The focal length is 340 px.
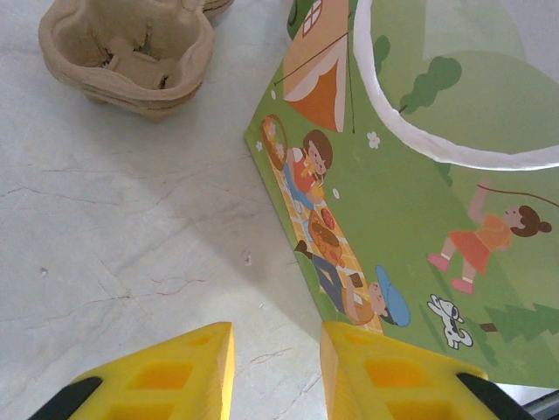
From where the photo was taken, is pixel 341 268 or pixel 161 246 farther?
pixel 161 246

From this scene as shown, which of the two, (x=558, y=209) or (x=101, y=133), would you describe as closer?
(x=558, y=209)

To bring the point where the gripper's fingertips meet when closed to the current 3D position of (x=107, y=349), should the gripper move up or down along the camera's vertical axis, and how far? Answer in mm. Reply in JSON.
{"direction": "down", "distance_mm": 53}

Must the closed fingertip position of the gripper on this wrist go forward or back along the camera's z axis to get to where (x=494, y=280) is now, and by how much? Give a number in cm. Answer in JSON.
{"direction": "forward", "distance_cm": 3.2}

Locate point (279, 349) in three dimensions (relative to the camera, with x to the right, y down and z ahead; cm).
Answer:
(0.4, 10.1, 25.1)

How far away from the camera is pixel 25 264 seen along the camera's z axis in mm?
217

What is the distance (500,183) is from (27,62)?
12.76 inches

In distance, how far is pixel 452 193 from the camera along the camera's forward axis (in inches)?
5.12

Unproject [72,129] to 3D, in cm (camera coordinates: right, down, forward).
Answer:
(-15.2, -6.1, 25.7)

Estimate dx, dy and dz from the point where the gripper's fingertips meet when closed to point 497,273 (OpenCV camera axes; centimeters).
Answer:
(8.0, -1.3, 3.0)

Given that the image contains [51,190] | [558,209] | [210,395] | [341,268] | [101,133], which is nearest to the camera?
[210,395]

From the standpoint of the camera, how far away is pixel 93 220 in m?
0.240

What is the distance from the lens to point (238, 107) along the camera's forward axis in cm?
31.5

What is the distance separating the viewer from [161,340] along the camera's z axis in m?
0.228

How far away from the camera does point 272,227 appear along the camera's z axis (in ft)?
0.930

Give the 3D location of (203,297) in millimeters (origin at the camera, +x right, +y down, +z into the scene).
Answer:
(-51, 62, 246)

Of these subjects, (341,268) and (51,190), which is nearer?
(341,268)

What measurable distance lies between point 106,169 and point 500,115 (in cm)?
24.6

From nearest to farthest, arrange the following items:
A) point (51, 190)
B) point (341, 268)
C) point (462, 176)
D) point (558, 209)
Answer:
point (558, 209) < point (462, 176) < point (341, 268) < point (51, 190)

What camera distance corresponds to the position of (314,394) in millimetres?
248

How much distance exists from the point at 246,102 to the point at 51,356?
246 millimetres

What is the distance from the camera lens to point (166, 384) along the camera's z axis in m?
0.072

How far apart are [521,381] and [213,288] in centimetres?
18.4

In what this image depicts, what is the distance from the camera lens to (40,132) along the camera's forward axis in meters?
0.248

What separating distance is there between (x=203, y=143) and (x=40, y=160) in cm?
11.9

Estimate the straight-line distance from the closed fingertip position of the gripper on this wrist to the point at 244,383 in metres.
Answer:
0.167

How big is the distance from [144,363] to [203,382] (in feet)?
0.052
